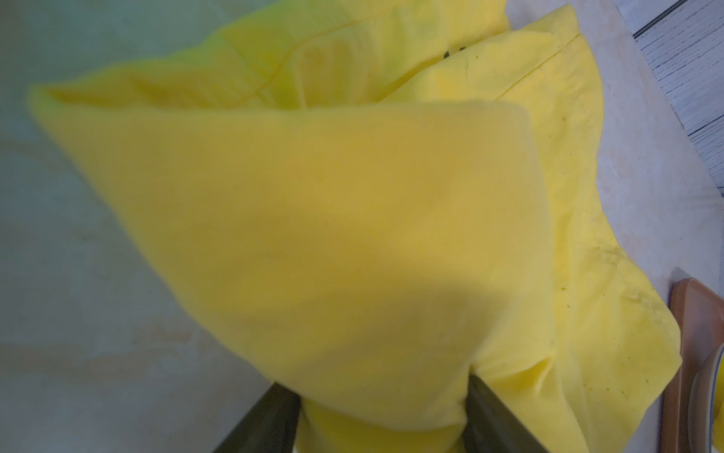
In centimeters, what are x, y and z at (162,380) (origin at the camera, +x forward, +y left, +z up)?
(8.2, 6.6, -4.6)

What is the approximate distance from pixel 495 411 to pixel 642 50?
45.7 cm

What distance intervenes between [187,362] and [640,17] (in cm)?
49.2

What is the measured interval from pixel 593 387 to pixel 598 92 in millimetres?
207

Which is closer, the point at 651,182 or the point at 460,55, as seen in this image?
the point at 460,55

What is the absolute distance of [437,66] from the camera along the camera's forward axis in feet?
0.40

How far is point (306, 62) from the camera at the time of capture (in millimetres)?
96

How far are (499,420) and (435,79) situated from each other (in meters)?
0.13

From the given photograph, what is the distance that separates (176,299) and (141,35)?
79mm

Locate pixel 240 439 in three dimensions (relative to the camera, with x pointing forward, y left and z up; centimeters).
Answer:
(6.0, 3.0, -4.7)

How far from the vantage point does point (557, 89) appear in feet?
0.57

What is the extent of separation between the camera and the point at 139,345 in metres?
0.08

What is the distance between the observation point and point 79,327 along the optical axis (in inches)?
2.86

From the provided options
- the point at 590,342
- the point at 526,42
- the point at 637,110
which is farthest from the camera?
the point at 637,110

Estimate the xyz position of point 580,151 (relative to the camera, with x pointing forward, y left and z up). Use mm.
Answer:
(185, -158, 53)

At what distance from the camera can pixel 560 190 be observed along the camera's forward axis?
0.18m

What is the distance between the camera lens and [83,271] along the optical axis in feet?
0.24

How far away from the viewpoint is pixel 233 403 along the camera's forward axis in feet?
0.30

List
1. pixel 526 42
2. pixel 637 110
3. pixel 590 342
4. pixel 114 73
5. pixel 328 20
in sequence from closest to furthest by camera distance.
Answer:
pixel 114 73 → pixel 328 20 → pixel 526 42 → pixel 590 342 → pixel 637 110

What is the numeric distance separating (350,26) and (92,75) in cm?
8.8

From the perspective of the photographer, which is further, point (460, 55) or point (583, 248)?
point (583, 248)

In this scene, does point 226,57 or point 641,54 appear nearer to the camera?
point 226,57

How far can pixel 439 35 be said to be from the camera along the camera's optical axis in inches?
4.96
